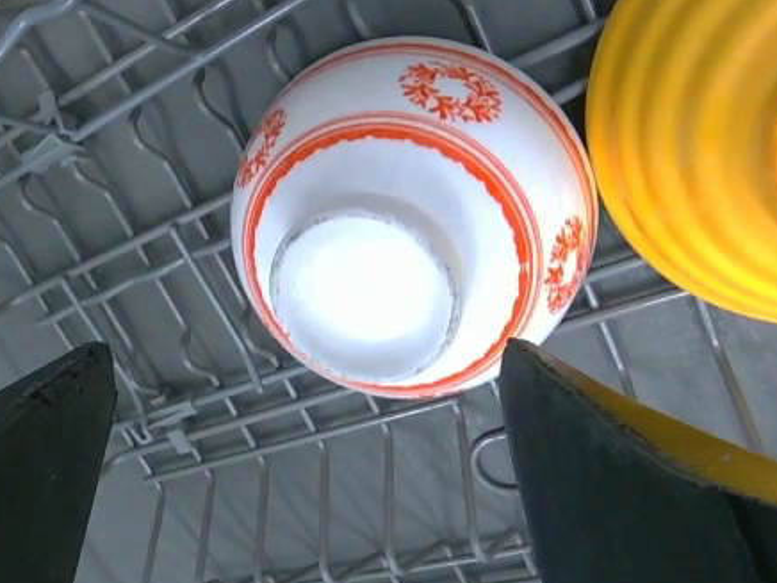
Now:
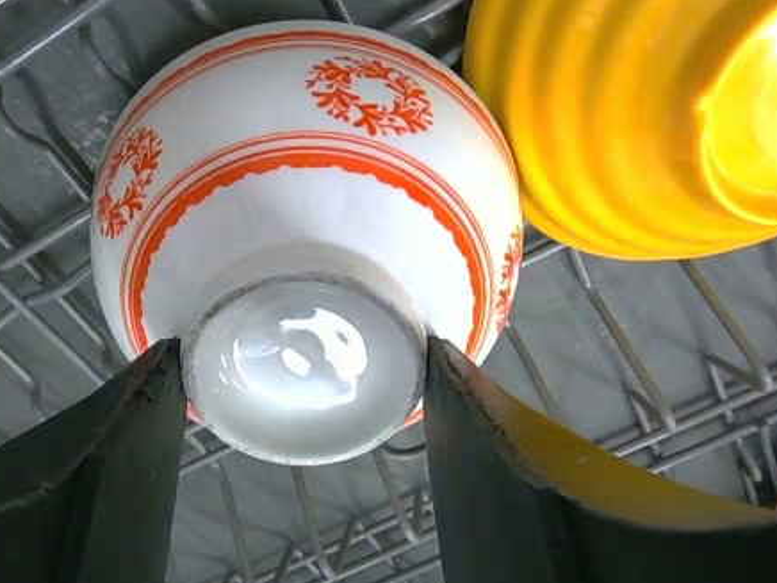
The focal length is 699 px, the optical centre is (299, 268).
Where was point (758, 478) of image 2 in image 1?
out of view
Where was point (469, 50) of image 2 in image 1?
[592, 80]
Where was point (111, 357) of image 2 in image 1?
[248, 317]
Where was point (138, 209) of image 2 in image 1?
[262, 165]
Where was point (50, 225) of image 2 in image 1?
[221, 191]
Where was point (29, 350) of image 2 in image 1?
[187, 297]
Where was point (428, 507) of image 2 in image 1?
[521, 551]
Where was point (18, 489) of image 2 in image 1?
on the gripper
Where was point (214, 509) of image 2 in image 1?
[314, 491]
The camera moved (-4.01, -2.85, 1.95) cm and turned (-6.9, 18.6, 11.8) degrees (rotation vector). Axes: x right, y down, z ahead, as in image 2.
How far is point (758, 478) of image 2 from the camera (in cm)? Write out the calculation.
In image 1: out of view, so can't triangulate
Depth by eye ≈ 27.6 cm
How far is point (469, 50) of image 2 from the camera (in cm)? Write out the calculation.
In image 1: (592, 80)
Lens distortion: small
Corrected for the turn = (592, 80) rotated by (6.9, -18.6, -11.8) degrees = (307, -30)
Shift in x = 307 - 469 = -162 px
Pixels from centre = 307 - 299 = 8 px
Depth = (focal length · move right - pixels from centre · move ahead) / shift = (699 · (-4.01) - 8 · 1.95) / (-162) = (-2802.99 - 15.6) / (-162) = -2818.59 / (-162) = 17.4 cm
